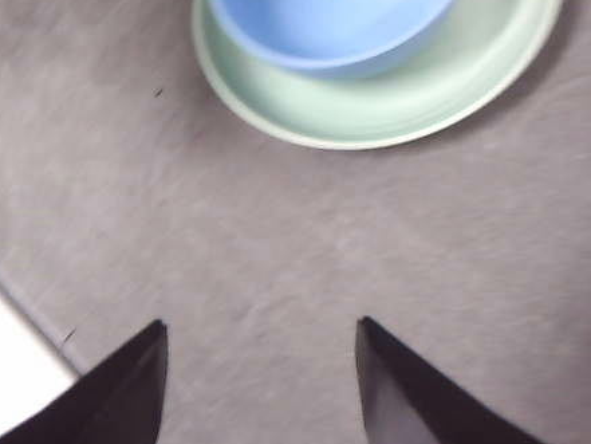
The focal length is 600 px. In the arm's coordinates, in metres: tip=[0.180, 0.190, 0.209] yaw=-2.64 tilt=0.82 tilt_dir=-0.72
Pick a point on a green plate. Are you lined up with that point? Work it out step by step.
Green plate: pixel (499, 22)
Going straight down, the gripper lands at: (392, 400)
Gap right in the picture ≈ 0.071 m
Gap up in the picture ≈ 0.184 m
Picture right, in the arm's axes = (cos(yaw), sin(yaw)) = (cos(-2.64), sin(-2.64)) = (-0.877, -0.481)
Picture up, in the arm's axes = (-sin(yaw), cos(yaw)) = (0.481, -0.877)
Move = gap right * picture right + gap up * picture up = 0.071 * (-0.877, -0.481) + 0.184 * (0.481, -0.877) = (0.026, -0.196) m
Target = tip + move = (0.180, 0.190) + (0.026, -0.196) = (0.206, -0.006) m
Length of the move = sqrt(0.026^2 + (-0.196)^2) = 0.198 m
Lined up (within 0.02 m)? 0.198 >= 0.02, so no
